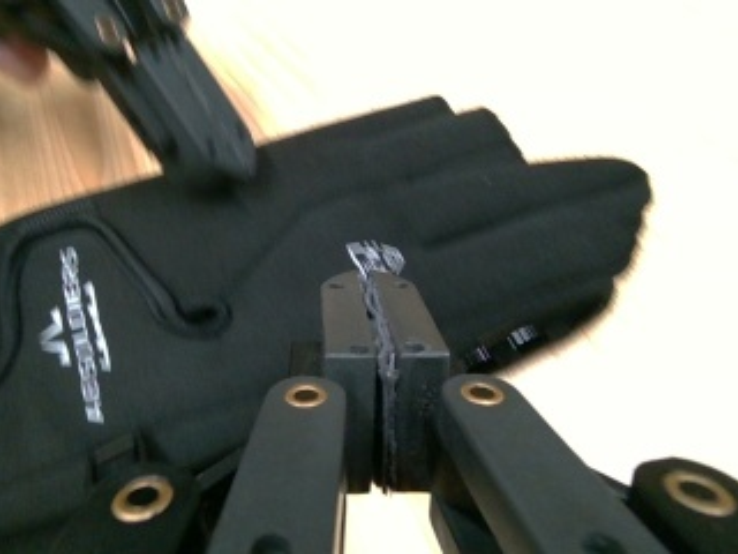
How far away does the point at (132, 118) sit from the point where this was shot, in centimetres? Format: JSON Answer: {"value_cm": 13.1}
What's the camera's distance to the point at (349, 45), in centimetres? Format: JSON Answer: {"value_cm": 23.4}
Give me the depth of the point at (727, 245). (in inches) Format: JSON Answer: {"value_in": 7.2}
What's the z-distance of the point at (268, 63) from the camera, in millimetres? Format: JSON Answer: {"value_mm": 224}
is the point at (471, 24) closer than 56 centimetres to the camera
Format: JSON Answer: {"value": true}
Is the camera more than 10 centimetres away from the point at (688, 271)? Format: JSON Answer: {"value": true}
